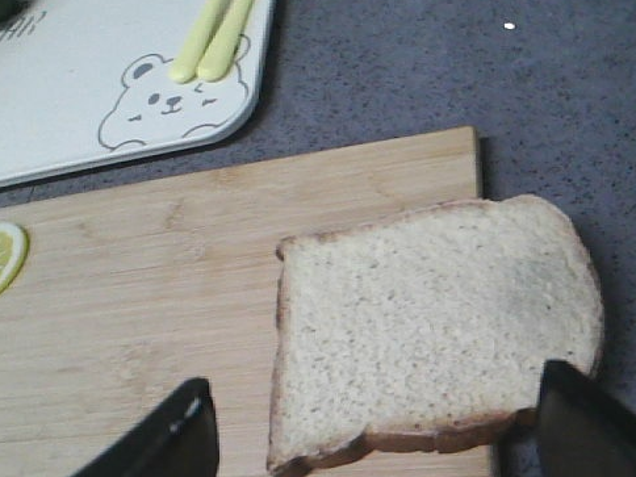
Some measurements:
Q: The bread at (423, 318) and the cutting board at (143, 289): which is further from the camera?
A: cutting board
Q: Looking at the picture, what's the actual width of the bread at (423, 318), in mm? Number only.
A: 135
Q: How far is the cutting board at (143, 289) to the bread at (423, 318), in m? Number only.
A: 0.162
